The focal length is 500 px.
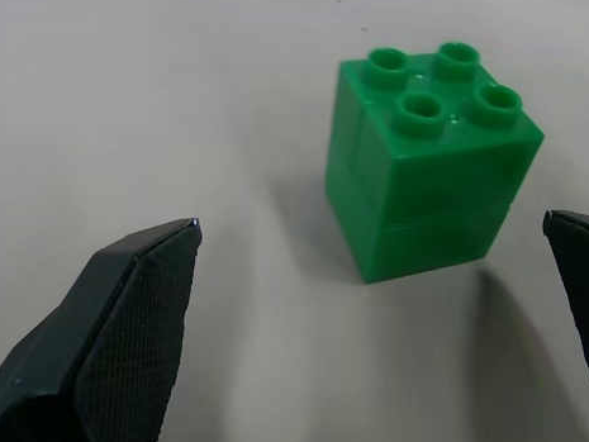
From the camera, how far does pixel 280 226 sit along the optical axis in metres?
0.129

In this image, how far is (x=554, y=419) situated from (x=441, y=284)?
0.036 meters

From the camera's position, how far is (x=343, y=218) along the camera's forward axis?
121mm

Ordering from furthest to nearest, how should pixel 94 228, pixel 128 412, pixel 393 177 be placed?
pixel 94 228
pixel 393 177
pixel 128 412

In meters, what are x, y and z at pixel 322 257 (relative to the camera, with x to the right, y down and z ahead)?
(0.007, 0.009, 0.122)

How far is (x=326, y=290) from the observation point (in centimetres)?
11.6

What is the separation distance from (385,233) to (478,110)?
31 millimetres

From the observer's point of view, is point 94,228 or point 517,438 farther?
point 94,228

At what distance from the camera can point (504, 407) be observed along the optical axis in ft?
0.318

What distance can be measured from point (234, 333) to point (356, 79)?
60 millimetres

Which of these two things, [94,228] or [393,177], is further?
[94,228]

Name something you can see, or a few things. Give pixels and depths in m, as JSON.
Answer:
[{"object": "green cube", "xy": [428, 161], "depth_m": 0.091}]

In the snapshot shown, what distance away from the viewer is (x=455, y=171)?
0.310 ft

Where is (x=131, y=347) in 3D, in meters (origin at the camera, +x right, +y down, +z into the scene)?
(-0.021, 0.017, 0.068)

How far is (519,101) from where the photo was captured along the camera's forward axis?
9.5cm

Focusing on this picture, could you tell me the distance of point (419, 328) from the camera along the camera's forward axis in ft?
0.358

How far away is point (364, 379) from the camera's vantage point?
0.101 meters

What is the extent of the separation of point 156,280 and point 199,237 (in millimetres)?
24
